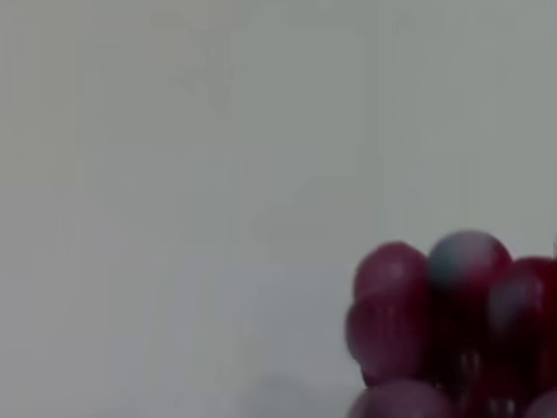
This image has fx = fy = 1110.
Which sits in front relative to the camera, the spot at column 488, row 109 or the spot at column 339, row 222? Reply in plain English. The nearer one is the spot at column 339, row 222.
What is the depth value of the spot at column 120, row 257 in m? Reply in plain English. Estimated at 0.329 m.
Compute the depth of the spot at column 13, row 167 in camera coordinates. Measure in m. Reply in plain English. About 0.358 m from the camera.
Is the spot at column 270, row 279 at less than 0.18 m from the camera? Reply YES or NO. NO
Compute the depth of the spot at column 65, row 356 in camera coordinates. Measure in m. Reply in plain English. Roughly 0.297 m.
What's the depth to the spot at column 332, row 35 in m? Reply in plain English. I'd estimate 0.437 m.
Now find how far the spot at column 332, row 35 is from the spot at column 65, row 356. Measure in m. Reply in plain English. Roughly 0.193 m in a straight line.
